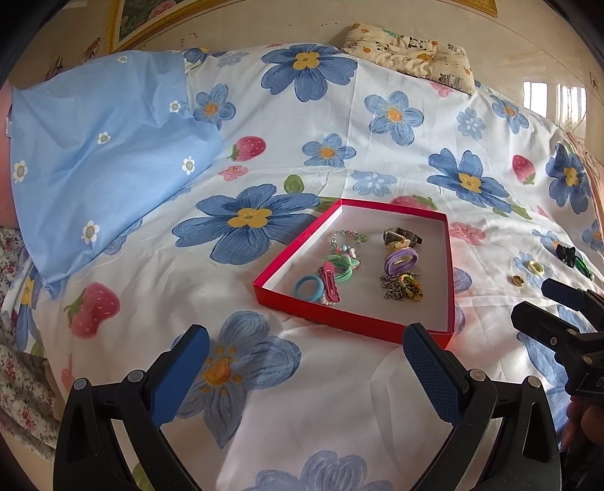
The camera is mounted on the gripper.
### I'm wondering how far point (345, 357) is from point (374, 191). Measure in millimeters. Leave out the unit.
445

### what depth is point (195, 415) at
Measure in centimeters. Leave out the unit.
14.3

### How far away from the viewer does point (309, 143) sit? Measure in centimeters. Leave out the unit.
63.4

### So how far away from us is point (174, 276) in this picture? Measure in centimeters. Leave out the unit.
29.2

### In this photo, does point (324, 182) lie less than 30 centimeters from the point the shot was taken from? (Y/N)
N.

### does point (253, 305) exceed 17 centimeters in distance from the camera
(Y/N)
Y.

